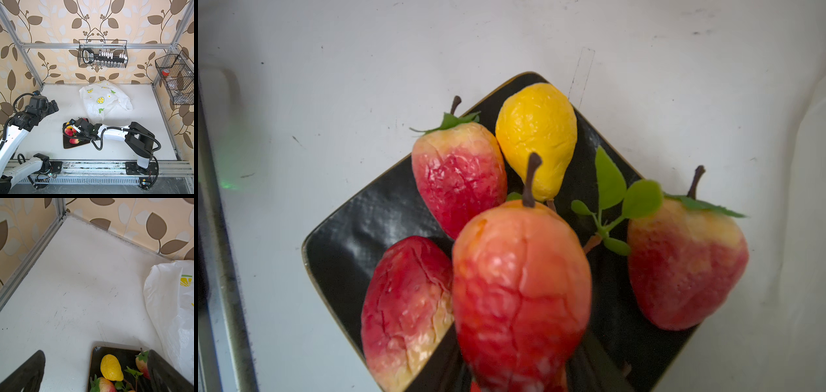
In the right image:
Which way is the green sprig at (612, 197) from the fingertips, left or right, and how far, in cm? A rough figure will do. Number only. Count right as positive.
5
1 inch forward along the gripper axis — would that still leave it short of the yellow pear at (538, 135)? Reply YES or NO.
YES.
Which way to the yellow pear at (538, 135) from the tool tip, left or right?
right
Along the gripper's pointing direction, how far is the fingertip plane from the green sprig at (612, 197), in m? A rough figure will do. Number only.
0.04
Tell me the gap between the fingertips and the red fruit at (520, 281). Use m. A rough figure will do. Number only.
0.04
